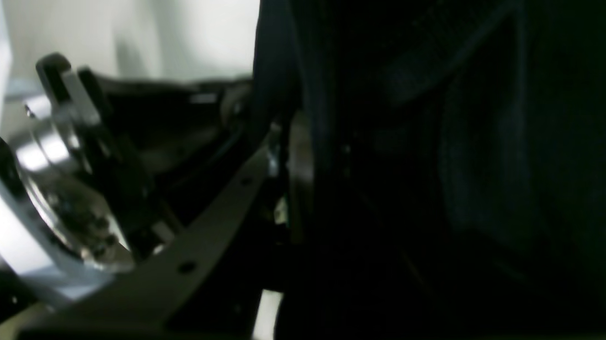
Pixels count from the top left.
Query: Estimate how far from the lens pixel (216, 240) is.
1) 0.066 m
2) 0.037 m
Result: 1) 0.066 m
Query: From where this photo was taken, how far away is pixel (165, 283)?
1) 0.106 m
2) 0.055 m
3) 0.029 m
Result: 2) 0.055 m
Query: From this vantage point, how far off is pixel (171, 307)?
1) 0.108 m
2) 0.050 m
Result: 2) 0.050 m
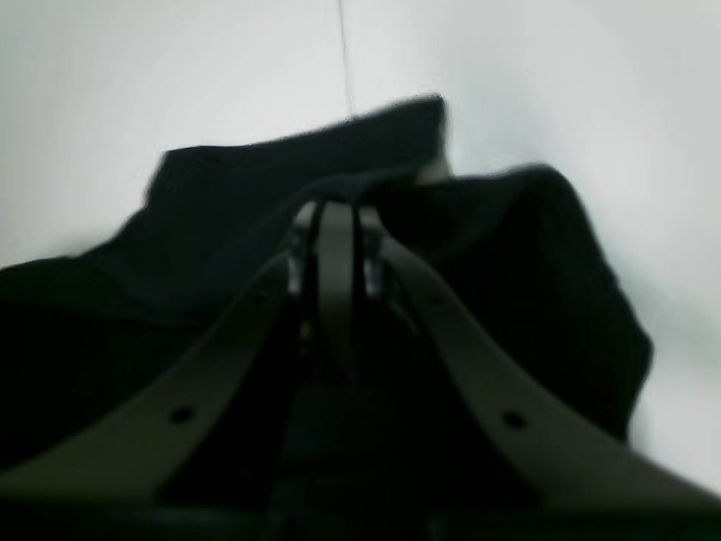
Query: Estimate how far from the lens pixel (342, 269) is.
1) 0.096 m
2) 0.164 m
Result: 1) 0.096 m
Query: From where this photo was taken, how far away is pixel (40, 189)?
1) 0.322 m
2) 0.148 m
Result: 1) 0.322 m
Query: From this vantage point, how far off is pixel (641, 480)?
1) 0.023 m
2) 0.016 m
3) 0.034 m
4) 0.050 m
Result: 4) 0.050 m
